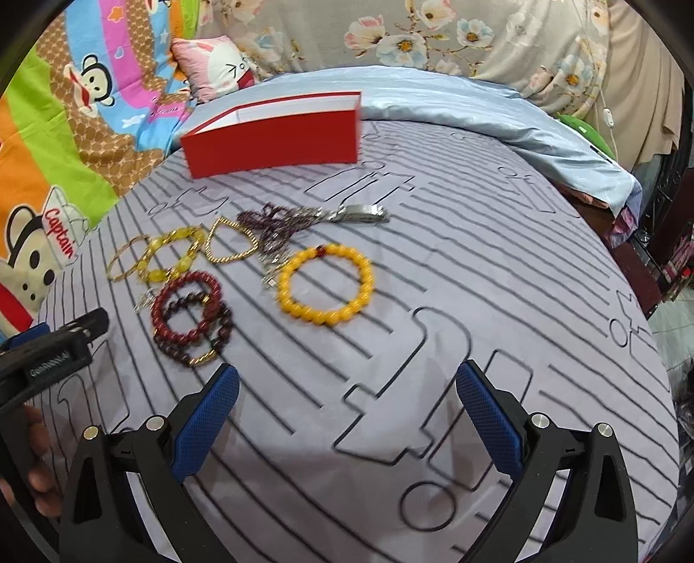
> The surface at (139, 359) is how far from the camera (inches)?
About 5.3 in.
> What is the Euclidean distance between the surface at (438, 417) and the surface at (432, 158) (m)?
About 0.296 m.
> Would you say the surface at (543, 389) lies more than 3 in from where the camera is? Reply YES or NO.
YES.
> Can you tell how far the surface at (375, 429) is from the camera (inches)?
About 4.3 in.
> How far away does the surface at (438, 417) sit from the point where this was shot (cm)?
About 11.1 cm.
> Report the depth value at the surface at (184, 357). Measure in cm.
About 13.0 cm.
